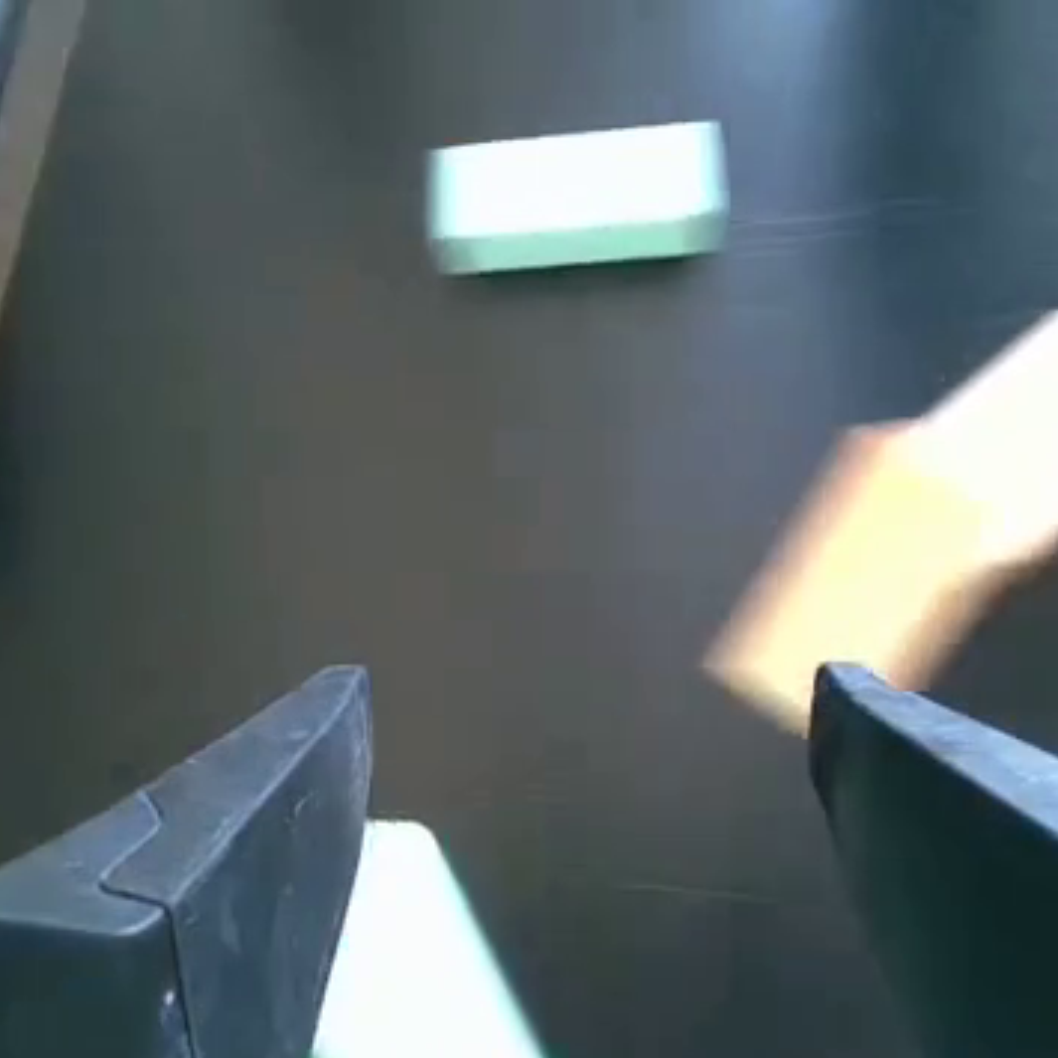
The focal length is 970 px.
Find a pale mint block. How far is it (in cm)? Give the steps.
Position in the image: (567, 198)
Opposite edges: (571, 135), (581, 263)
Span in the image = √((581 - 571)² + (263 - 135)²) = 128 px
Actual span ≈ 3.1 cm
Depth = focal length · actual span / span in the image = 970 · 3.1 / 128 = 23.5 cm
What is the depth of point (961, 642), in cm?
19.1
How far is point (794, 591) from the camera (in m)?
0.20
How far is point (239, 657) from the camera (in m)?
0.21
